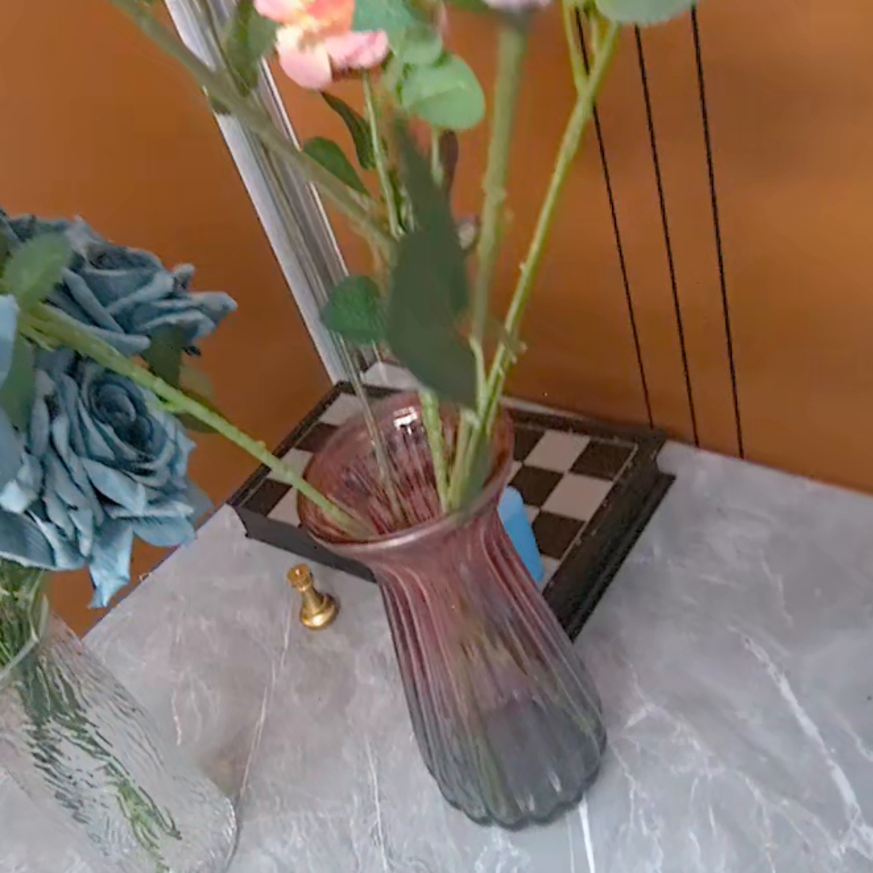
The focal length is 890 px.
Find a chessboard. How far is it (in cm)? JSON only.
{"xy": [586, 470], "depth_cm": 61.2}
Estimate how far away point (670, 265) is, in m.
0.580
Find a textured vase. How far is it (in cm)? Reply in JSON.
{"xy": [75, 739], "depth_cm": 45.4}
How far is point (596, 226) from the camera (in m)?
0.604
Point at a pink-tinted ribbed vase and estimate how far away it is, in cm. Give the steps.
Position in the image: (488, 667)
Endpoints: (383, 403), (520, 827)
Size in the image = √((520 - 383)² + (827 - 403)²) = 446 px
Actual size ≈ 22.3 cm
Depth = focal length × actual size / size in the image = 890 × 22.3 / 446 = 44.5 cm
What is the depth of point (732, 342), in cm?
58.5
